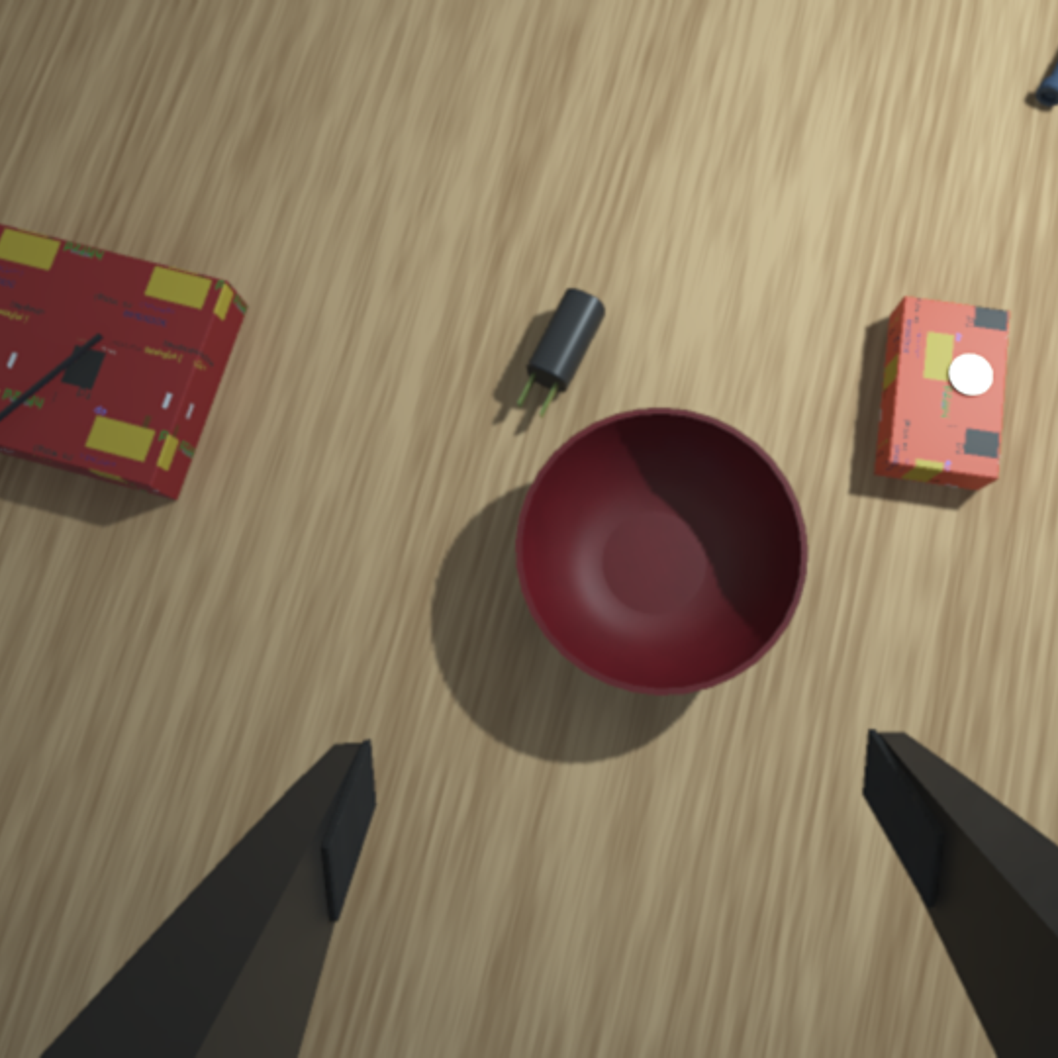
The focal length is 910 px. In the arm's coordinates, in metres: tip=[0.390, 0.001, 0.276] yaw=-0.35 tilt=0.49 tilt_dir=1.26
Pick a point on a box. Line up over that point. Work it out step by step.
Box: pixel (927, 402)
Going straight down, the gripper lands at: (597, 731)
Gap right in the picture: about 0.170 m
Gap up in the picture: about 0.157 m
Picture right, in the arm's axes = (cos(yaw), sin(yaw)) = (cos(-0.35), sin(-0.35)) = (0.939, -0.343)
Picture up, in the arm's axes = (-sin(yaw), cos(yaw)) = (0.343, 0.939)
Move = gap right * picture right + gap up * picture up = 0.170 * (0.939, -0.343) + 0.157 * (0.343, 0.939) = (0.213, 0.089) m
New position = tip + move = (0.390, 0.001) + (0.213, 0.089) = (0.603, 0.090) m
Distance to move = sqrt(0.213^2 + 0.089^2) = 0.231 m
Lined up before moving (within 0.02 m)? 0.231 >= 0.02, so no
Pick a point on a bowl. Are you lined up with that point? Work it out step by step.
Bowl: pixel (661, 551)
Going straight down, the gripper lands at: (597, 731)
Gap right in the picture: about 0.035 m
Gap up in the picture: about 0.088 m
Picture right, in the arm's axes = (cos(yaw), sin(yaw)) = (cos(-0.35), sin(-0.35)) = (0.939, -0.343)
Picture up, in the arm's axes = (-sin(yaw), cos(yaw)) = (0.343, 0.939)
Move = gap right * picture right + gap up * picture up = 0.035 * (0.939, -0.343) + 0.088 * (0.343, 0.939) = (0.063, 0.071) m
New position = tip + move = (0.390, 0.001) + (0.063, 0.071) = (0.453, 0.072) m
Distance to move = sqrt(0.063^2 + 0.071^2) = 0.095 m
Lined up (within 0.02 m)? 0.095 >= 0.02, so no
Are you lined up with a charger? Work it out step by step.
Charger: pixel (565, 343)
Going straight down, the gripper lands at: (597, 731)
Gap right in the picture: about -0.011 m
Gap up in the picture: about 0.193 m
Picture right, in the arm's axes = (cos(yaw), sin(yaw)) = (cos(-0.35), sin(-0.35)) = (0.939, -0.343)
Picture up, in the arm's axes = (-sin(yaw), cos(yaw)) = (0.343, 0.939)
Move = gap right * picture right + gap up * picture up = -0.011 * (0.939, -0.343) + 0.193 * (0.343, 0.939) = (0.056, 0.185) m
New position = tip + move = (0.390, 0.001) + (0.056, 0.185) = (0.446, 0.186) m
Distance to move = sqrt(0.056^2 + 0.185^2) = 0.193 m
Lined up (within 0.02 m)? 0.193 >= 0.02, so no
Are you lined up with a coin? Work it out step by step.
Coin: pixel (970, 375)
Going straight down, the gripper lands at: (597, 731)
Gap right in the picture: about 0.192 m
Gap up in the picture: about 0.170 m
Picture right, in the arm's axes = (cos(yaw), sin(yaw)) = (cos(-0.35), sin(-0.35)) = (0.939, -0.343)
Picture up, in the arm's axes = (-sin(yaw), cos(yaw)) = (0.343, 0.939)
Move = gap right * picture right + gap up * picture up = 0.192 * (0.939, -0.343) + 0.170 * (0.343, 0.939) = (0.239, 0.094) m
New position = tip + move = (0.390, 0.001) + (0.239, 0.094) = (0.629, 0.095) m
Distance to move = sqrt(0.239^2 + 0.094^2) = 0.257 m
Lined up (within 0.02 m)? 0.257 >= 0.02, so no
